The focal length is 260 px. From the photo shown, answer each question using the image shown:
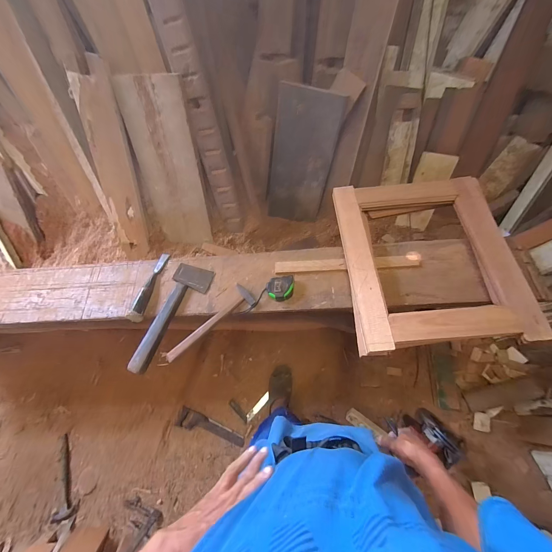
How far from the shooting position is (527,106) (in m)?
1.267

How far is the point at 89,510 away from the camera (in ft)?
3.660

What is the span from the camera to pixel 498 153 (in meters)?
1.360

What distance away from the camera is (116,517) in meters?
1.103

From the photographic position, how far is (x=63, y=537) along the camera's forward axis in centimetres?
103.9

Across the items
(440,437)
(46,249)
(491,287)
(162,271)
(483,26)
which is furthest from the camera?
(46,249)

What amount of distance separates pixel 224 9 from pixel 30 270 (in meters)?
1.228

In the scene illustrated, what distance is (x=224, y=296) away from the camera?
0.791 metres

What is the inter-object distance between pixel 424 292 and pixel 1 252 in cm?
219.1

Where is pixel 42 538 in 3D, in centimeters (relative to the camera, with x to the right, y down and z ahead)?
(-93.0, 104.4, 104.8)

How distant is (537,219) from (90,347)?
231.2cm

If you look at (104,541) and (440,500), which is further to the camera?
(104,541)

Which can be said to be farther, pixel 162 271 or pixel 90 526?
pixel 90 526

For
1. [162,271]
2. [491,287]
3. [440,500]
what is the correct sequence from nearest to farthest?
[440,500], [491,287], [162,271]

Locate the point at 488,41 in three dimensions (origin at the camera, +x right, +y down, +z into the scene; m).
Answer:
(1.040, -1.147, 1.288)

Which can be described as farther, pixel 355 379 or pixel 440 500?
pixel 355 379

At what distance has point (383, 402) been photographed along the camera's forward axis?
1250mm

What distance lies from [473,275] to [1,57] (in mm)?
1774

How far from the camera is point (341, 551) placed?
231 millimetres

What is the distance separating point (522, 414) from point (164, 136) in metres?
1.954

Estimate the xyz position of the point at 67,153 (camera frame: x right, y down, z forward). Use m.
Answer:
(-0.961, -0.565, 1.209)

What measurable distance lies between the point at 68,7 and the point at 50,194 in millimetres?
947

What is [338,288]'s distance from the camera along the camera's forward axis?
0.771m
